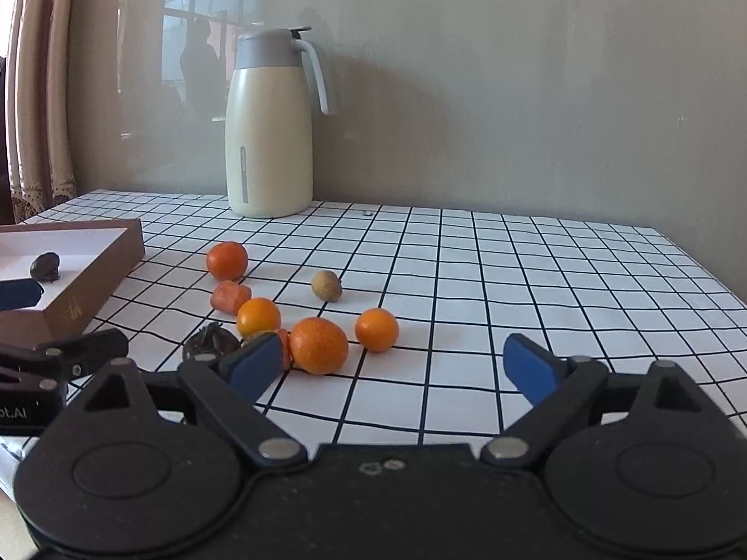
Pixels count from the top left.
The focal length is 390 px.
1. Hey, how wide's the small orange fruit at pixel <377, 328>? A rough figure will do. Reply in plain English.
I'd estimate 32mm.
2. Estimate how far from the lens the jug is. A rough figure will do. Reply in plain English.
It's roughly 494mm from the lens.
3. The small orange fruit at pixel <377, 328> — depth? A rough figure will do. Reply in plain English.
The camera is 272mm from the small orange fruit at pixel <377, 328>.
